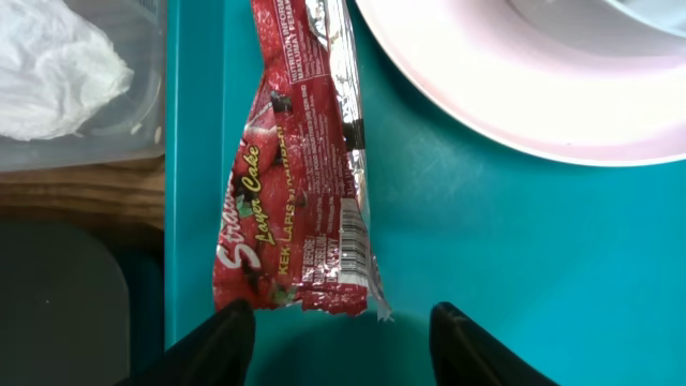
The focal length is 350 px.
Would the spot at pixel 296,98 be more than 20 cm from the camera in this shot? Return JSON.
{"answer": false}
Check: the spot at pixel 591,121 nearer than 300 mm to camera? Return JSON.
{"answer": true}
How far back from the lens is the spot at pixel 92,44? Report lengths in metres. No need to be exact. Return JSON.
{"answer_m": 0.14}
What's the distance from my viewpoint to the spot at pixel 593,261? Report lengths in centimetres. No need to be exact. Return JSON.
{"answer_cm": 14}
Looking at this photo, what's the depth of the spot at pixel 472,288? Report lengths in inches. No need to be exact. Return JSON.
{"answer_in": 6}
